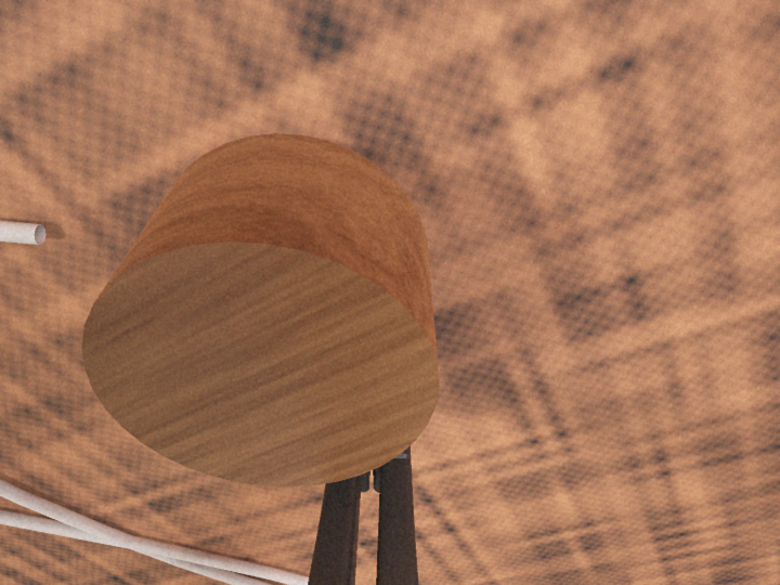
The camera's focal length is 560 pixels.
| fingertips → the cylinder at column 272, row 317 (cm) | 5 |
